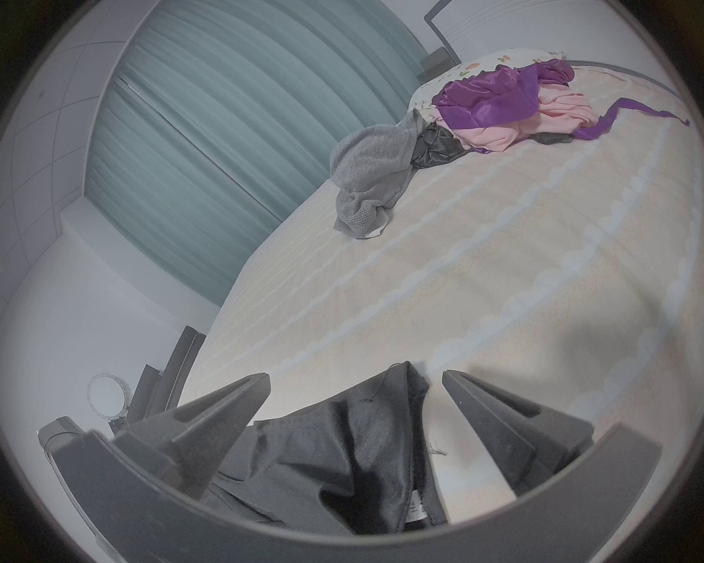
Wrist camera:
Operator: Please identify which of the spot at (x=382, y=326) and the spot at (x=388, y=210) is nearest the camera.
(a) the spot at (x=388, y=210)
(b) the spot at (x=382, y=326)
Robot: (b) the spot at (x=382, y=326)
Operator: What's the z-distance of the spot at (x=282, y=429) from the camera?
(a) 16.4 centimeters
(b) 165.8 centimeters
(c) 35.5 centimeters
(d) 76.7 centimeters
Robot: (a) 16.4 centimeters
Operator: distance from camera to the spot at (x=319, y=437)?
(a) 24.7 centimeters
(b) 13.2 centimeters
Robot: (b) 13.2 centimeters
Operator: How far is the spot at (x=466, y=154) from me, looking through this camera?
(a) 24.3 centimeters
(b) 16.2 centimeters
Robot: (a) 24.3 centimeters
